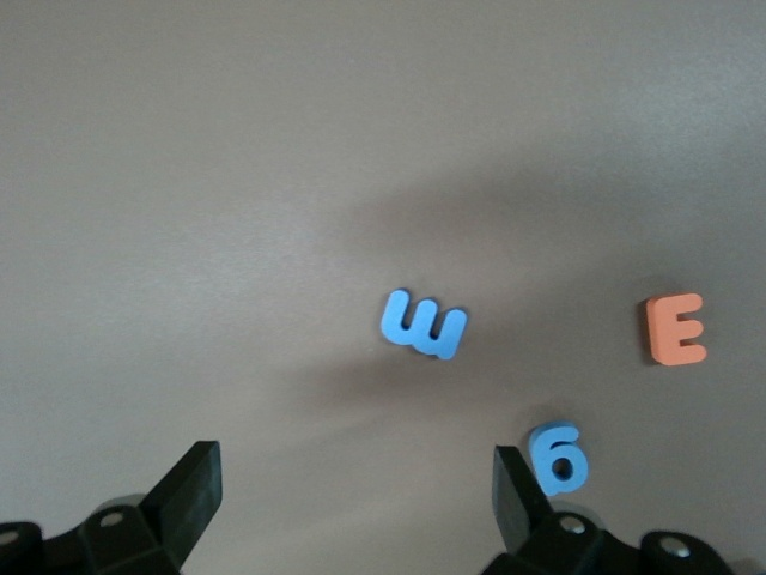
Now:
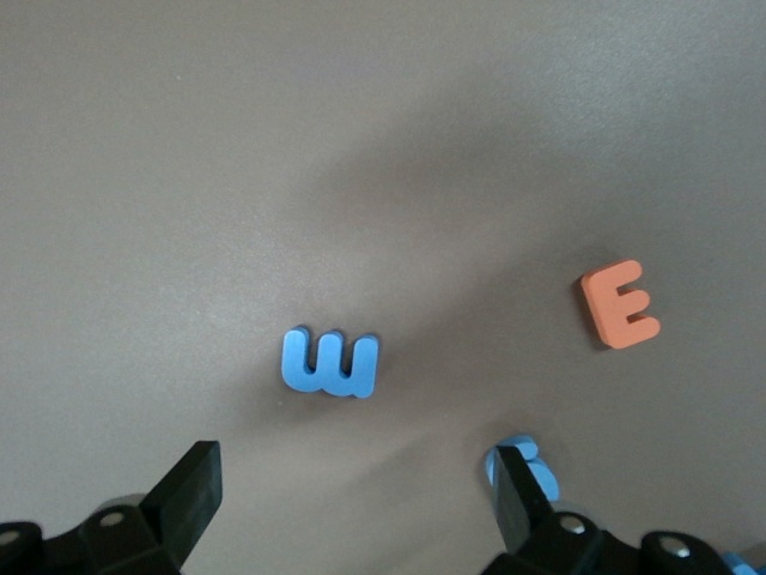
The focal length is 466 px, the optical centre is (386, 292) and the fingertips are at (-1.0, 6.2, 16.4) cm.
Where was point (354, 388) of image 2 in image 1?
[438, 350]
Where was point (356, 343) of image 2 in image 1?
[448, 312]
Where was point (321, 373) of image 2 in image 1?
[414, 331]
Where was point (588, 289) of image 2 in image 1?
[651, 311]
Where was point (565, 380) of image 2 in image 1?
[614, 383]
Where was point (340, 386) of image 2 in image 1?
[427, 345]
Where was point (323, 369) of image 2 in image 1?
[416, 328]
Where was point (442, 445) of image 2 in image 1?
[497, 414]
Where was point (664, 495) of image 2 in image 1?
[677, 499]
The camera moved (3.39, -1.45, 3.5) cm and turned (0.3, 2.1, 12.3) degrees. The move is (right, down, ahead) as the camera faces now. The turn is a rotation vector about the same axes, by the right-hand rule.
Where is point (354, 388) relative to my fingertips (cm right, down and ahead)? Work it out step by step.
Same point in image 1: (438, 350)
Lens distortion: small
With the camera's turn undone = (438, 350) rotated by (-0.3, -2.1, -12.3) degrees = (432, 342)
Disparity in x = 432 - 354 = 78 px
Pixels from centre = 432 - 386 = 46 px
Depth = (focal length * move right - pixels from centre * move ahead) / disparity = (466 * 3.39 - 46 * 3.5) / 78 = (1579.74 - 161) / 78 = 1418.74 / 78 = 18.2 cm
Right of the camera = (x - centre x) * depth / focal length = (354 - 386) * 18.2 / 466 = -1.2 cm
Down from the camera = (y - centre y) * depth / focal length = (388 - 292) * 18.2 / 466 = 3.7 cm
From the fingertips = (right, down, depth) - fingertips = (-1.2, 3.7, 18.2) - (-1.0, 6.2, 16.4) = (-0.2, -2.5, 1.8) cm
Between the fingers? no
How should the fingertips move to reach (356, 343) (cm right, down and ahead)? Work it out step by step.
Same point in image 1: (448, 312)
Lens distortion: small
With the camera's turn undone = (448, 312) rotated by (-0.3, -2.1, -12.3) degrees = (434, 303)
Disparity in x = 434 - 356 = 78 px
Pixels from centre = 434 - 386 = 48 px
Depth = (focal length * move right - pixels from centre * move ahead) / disparity = (466 * 3.39 - 48 * 3.5) / 78 = (1579.74 - 168) / 78 = 1411.74 / 78 = 18.1 cm
Right of the camera = (x - centre x) * depth / focal length = (356 - 386) * 18.1 / 466 = -1.2 cm
Down from the camera = (y - centre y) * depth / focal length = (343 - 292) * 18.1 / 466 = 2.0 cm
From the fingertips = (right, down, depth) - fingertips = (-1.2, 2.0, 18.1) - (-1.0, 6.2, 16.4) = (-0.2, -4.2, 1.7) cm
Between the fingers? no
